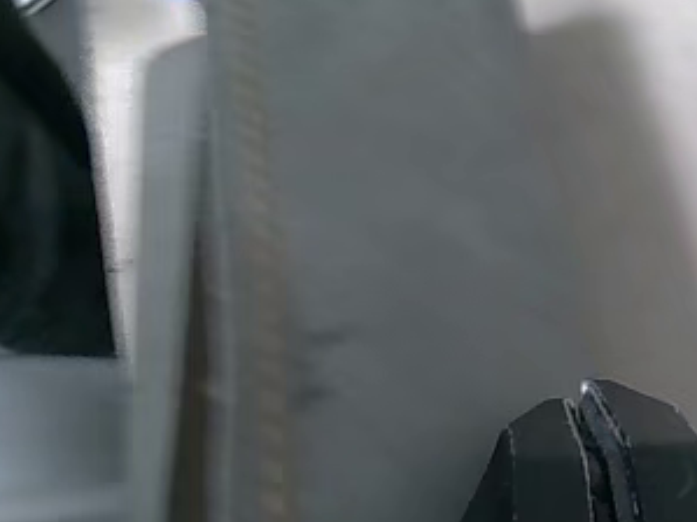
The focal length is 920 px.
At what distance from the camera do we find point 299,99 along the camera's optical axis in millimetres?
115

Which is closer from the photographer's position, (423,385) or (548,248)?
(423,385)

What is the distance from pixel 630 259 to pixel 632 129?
24 mm

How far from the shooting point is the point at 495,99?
13.2 centimetres

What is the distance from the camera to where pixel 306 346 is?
0.10 meters

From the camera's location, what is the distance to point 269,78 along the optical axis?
116 mm

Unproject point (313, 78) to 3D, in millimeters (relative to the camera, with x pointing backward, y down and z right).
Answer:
(-118, -22, -4)

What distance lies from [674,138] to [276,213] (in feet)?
0.24

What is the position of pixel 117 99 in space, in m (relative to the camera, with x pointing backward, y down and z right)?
(-0.221, -0.036, -0.050)

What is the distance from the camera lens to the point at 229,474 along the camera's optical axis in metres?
0.09

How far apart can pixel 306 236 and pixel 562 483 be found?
0.149 feet

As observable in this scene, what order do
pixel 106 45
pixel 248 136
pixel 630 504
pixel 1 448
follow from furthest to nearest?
1. pixel 1 448
2. pixel 106 45
3. pixel 248 136
4. pixel 630 504

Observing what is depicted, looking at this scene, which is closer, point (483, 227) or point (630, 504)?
point (630, 504)

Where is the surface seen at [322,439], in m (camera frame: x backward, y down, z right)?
(-0.091, 0.018, -0.002)

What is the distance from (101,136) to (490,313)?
132 mm

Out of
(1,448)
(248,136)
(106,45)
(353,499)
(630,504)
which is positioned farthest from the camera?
(1,448)

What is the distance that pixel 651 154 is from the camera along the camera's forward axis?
14.5cm

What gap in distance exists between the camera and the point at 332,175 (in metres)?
0.11

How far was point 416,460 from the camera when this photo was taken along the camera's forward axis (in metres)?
0.09

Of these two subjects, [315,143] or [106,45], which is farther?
[106,45]

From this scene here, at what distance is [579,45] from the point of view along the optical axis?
0.531 ft
